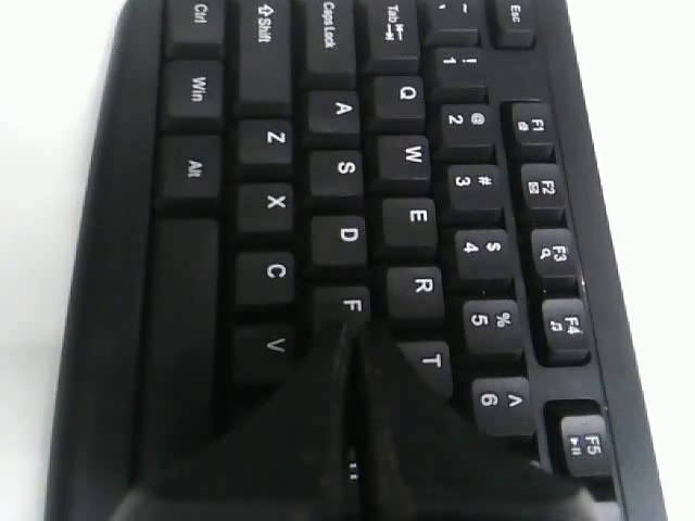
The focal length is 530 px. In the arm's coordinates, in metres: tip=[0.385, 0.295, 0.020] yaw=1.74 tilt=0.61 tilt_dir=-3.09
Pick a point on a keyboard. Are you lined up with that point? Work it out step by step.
Keyboard: at (310, 163)
Where the gripper would land, going straight down: (349, 388)
Gap right in the image ≈ -0.011 m
Gap up in the image ≈ 0.058 m
Image right, in the arm's axes = (cos(yaw), sin(yaw)) = (cos(1.74), sin(1.74)) = (-0.168, 0.986)
Image up, in the arm's axes = (-sin(yaw), cos(yaw)) = (-0.986, -0.168)
Move = gap right × image right + gap up × image up = -0.011 × (-0.168, 0.986) + 0.058 × (-0.986, -0.168) = (-0.055, -0.021) m
Goal = tip + move = (0.385, 0.295) + (-0.055, -0.021) = (0.330, 0.274) m
Distance to move = √((-0.055)² + (-0.021)²) = 0.059 m
Lined up (within 0.02 m)? 0.059 ≥ 0.02, so no
